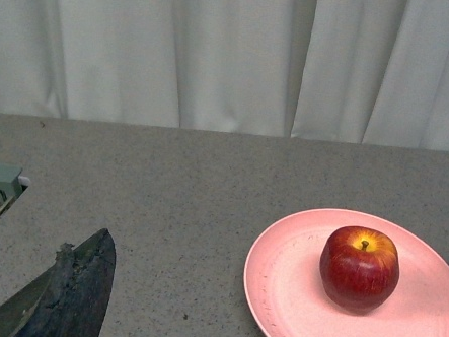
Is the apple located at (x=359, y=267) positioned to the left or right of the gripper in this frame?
It's right for the apple located at (x=359, y=267).
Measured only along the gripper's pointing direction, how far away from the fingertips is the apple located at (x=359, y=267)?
It's 199 mm.
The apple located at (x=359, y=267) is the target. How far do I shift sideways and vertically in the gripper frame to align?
In the tool frame, pointing the fingers straight at the apple located at (x=359, y=267) calls for a shift of 99 mm right and 200 mm down.
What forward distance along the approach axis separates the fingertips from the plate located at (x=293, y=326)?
Around 185 mm forward.
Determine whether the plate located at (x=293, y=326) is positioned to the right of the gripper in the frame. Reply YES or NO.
YES
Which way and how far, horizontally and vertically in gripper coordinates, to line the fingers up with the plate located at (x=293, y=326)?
The gripper should go 41 mm right and 263 mm down.
